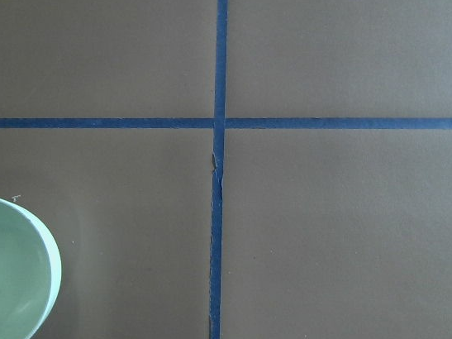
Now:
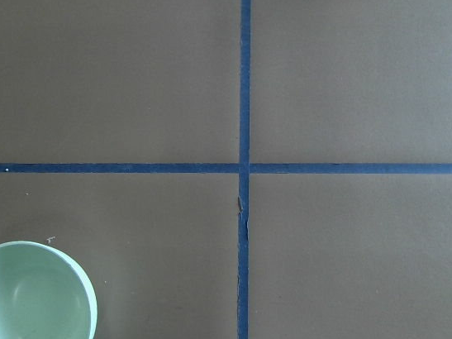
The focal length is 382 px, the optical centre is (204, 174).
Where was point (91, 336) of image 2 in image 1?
[52, 297]
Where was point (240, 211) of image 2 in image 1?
[215, 168]
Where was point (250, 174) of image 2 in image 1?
[226, 130]
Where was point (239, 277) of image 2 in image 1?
[212, 237]
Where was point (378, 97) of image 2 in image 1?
[363, 47]
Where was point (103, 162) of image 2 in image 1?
[71, 116]
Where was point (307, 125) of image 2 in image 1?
[287, 77]
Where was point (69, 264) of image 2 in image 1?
[30, 221]
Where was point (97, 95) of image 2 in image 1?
[65, 45]
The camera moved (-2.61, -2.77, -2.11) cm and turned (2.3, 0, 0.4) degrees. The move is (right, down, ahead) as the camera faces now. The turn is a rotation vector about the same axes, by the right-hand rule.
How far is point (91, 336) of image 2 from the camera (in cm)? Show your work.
Match in image 1: (52, 297)
Lens distortion: small
With the camera's turn undone = (52, 297) rotated by (-2.3, 0, -0.4) degrees = (51, 315)
Parallax in x = 51 − 91 = -40 px
Pixels from centre = 51 − 204 = -153 px
Depth = (focal length × move right − pixels from centre × move ahead) ÷ parallax = (382 × (-2.61) − (-153) × (-2.11)) ÷ (-40) = (-997.02 − 322.83) ÷ (-40) = -1319.85 ÷ (-40) = 33.0 cm
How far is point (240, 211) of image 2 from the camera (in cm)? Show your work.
Match in image 1: (215, 168)
Lens distortion: small
With the camera's turn undone = (215, 168) rotated by (-2.3, 0, -0.4) degrees = (215, 183)
Parallax in y = 183 − 211 = -28 px
Pixels from centre = 183 − 174 = 9 px
Depth = (focal length × move down − pixels from centre × move ahead) ÷ parallax = (382 × (-2.77) − 9 × (-2.11)) ÷ (-28) = (-1058.14 − (-18.99)) ÷ (-28) = -1039.15 ÷ (-28) = 37.1 cm
